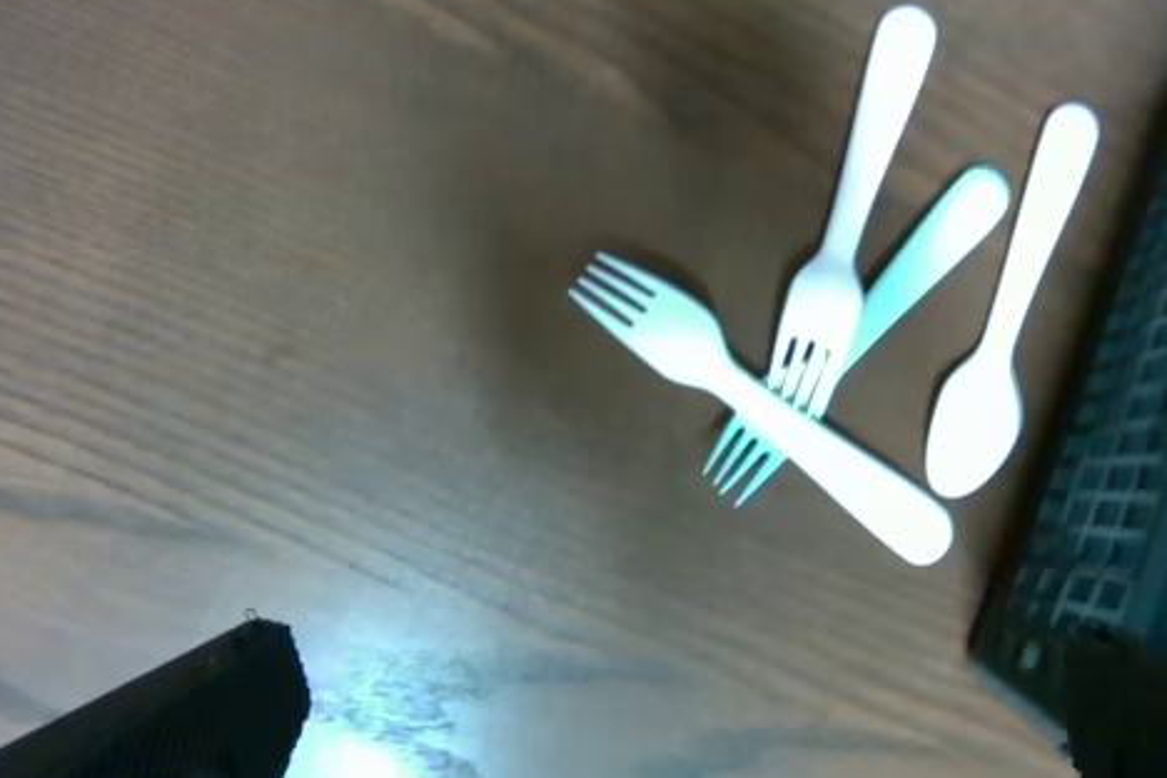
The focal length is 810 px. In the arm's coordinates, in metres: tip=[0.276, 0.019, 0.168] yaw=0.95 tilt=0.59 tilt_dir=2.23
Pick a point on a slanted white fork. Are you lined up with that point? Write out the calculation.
Slanted white fork: at (741, 405)
Where the gripper would land: (564, 536)
Gap right in the picture ~ 0.059 m
Gap up in the picture ~ 0.045 m
Picture right, in the arm's axes = (cos(yaw), sin(yaw)) = (cos(0.95), sin(0.95)) = (0.582, 0.813)
Picture up, in the arm's axes = (-sin(yaw), cos(yaw)) = (-0.813, 0.582)
Move = gap right * picture right + gap up * picture up = 0.059 * (0.582, 0.813) + 0.045 * (-0.813, 0.582) = (-0.002, 0.074) m
Target = tip + move = (0.276, 0.019) + (-0.002, 0.074) = (0.274, 0.093) m
Distance to move = sqrt((-0.002)**2 + 0.074**2) = 0.074 m
Lined up (within 0.02 m)? 0.074 >= 0.02, so no
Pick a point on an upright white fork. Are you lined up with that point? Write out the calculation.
Upright white fork: at (854, 180)
Where the gripper would land: (564, 536)
Gap right in the picture ~ 0.101 m
Gap up in the picture ~ 0.129 m
Picture right, in the arm's axes = (cos(yaw), sin(yaw)) = (cos(0.95), sin(0.95)) = (0.582, 0.813)
Picture up, in the arm's axes = (-sin(yaw), cos(yaw)) = (-0.813, 0.582)
Move = gap right * picture right + gap up * picture up = 0.101 * (0.582, 0.813) + 0.129 * (-0.813, 0.582) = (-0.046, 0.157) m
Target = tip + move = (0.276, 0.019) + (-0.046, 0.157) = (0.230, 0.176) m
Distance to move = sqrt((-0.046)**2 + 0.157**2) = 0.164 m
Lined up (within 0.02 m)? 0.164 >= 0.02, so no
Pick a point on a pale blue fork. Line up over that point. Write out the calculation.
Pale blue fork: at (931, 245)
Where the gripper would land: (564, 536)
Gap right in the picture ~ 0.131 m
Gap up in the picture ~ 0.106 m
Picture right, in the arm's axes = (cos(yaw), sin(yaw)) = (cos(0.95), sin(0.95)) = (0.582, 0.813)
Picture up, in the arm's axes = (-sin(yaw), cos(yaw)) = (-0.813, 0.582)
Move = gap right * picture right + gap up * picture up = 0.131 * (0.582, 0.813) + 0.106 * (-0.813, 0.582) = (-0.010, 0.168) m
Target = tip + move = (0.276, 0.019) + (-0.010, 0.168) = (0.266, 0.187) m
Distance to move = sqrt((-0.010)**2 + 0.168**2) = 0.168 m
Lined up already (within 0.02 m)? 0.168 >= 0.02, so no
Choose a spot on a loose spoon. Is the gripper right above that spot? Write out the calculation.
Loose spoon: at (1006, 305)
Where the gripper would land: (564, 536)
Gap right in the picture ~ 0.162 m
Gap up in the picture ~ 0.085 m
Picture right, in the arm's axes = (cos(yaw), sin(yaw)) = (cos(0.95), sin(0.95)) = (0.582, 0.813)
Picture up, in the arm's axes = (-sin(yaw), cos(yaw)) = (-0.813, 0.582)
Move = gap right * picture right + gap up * picture up = 0.162 * (0.582, 0.813) + 0.085 * (-0.813, 0.582) = (0.025, 0.181) m
Target = tip + move = (0.276, 0.019) + (0.025, 0.181) = (0.301, 0.200) m
Distance to move = sqrt(0.025**2 + 0.181**2) = 0.183 m
Lined up (within 0.02 m)? 0.183 >= 0.02, so no
